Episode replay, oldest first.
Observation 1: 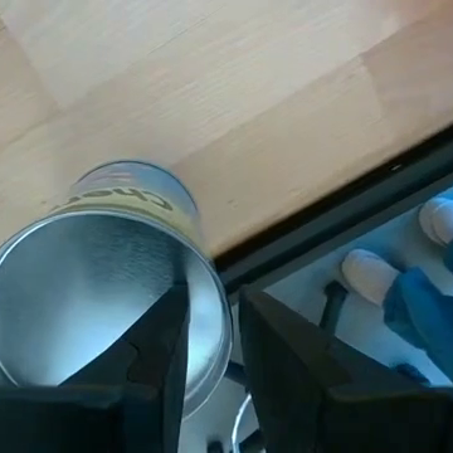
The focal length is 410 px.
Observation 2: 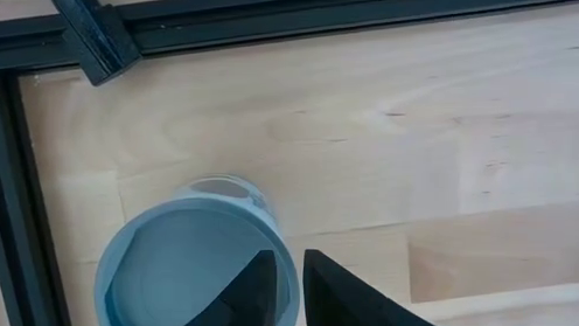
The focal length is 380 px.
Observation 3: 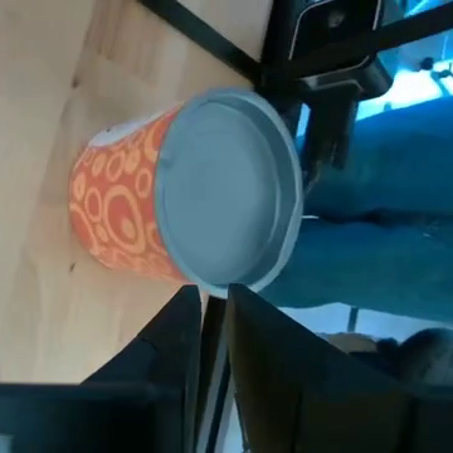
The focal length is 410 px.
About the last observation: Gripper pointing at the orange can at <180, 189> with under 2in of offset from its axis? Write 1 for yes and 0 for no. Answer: 1
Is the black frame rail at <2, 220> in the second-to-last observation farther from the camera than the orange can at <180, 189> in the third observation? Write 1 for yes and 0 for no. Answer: 1
